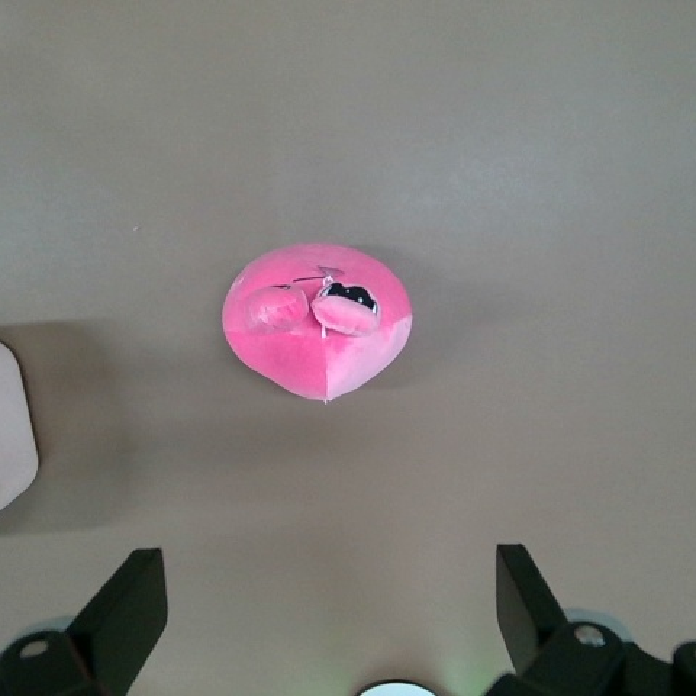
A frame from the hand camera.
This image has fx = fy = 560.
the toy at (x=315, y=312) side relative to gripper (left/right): left
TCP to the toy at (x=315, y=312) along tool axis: 31.3cm
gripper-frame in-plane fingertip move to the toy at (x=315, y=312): left: 3.1cm, then up: 5.6cm
